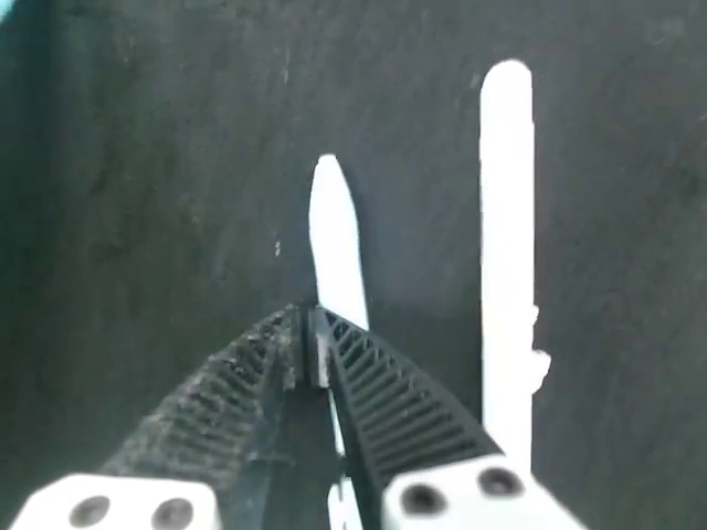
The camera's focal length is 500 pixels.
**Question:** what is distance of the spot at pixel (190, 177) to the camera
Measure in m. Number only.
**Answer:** 0.124

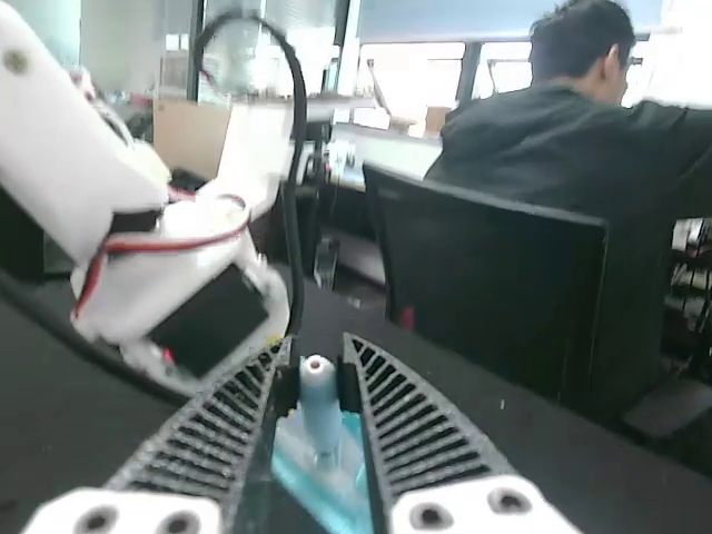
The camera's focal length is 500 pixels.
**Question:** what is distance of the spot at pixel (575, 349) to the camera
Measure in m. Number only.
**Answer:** 0.621

